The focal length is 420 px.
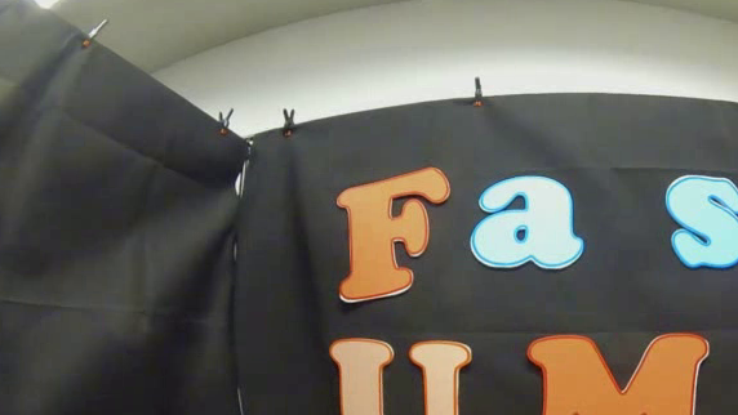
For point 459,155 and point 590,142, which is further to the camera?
point 459,155

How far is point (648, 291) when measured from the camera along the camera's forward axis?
60.6cm

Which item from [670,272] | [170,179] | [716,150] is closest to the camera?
[670,272]

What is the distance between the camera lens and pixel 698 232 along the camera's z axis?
61.2 cm

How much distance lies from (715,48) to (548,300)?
197.9 cm

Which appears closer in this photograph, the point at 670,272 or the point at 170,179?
the point at 670,272

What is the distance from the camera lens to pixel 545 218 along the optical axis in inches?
30.89

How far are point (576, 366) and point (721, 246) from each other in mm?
403

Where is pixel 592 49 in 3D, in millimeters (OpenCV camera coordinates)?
(945, -909, 1609)

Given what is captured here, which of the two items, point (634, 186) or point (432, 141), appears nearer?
point (634, 186)

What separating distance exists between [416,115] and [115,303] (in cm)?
87.3

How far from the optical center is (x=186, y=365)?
819mm

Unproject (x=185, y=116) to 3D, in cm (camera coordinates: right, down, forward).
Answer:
(-50.9, -30.5, 103.9)

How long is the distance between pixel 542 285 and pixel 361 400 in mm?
472

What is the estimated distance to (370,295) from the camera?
890 millimetres

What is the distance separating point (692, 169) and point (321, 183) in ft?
2.980

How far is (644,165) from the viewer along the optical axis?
2.455ft

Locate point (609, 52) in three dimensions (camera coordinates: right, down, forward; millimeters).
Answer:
(1017, -901, 1577)

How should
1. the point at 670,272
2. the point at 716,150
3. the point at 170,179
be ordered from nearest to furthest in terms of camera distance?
the point at 670,272 < the point at 716,150 < the point at 170,179

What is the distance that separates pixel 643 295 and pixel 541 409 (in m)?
0.309

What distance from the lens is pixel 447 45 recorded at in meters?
1.852

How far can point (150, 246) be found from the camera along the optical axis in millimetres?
846

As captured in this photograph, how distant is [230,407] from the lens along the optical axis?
88.7 cm
